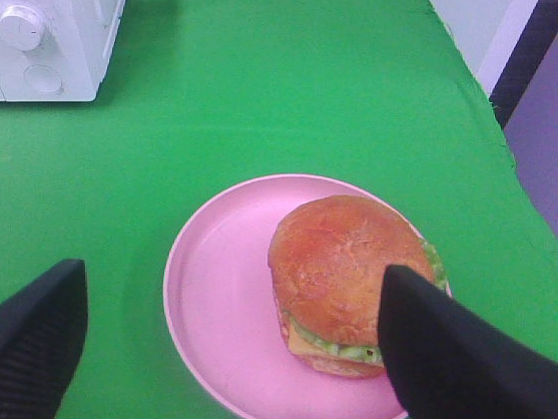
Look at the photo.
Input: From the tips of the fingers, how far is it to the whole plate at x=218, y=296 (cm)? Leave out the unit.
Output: 26.8
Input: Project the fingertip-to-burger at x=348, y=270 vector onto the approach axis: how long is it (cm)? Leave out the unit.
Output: 15.1
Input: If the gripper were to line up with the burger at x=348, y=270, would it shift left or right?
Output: right
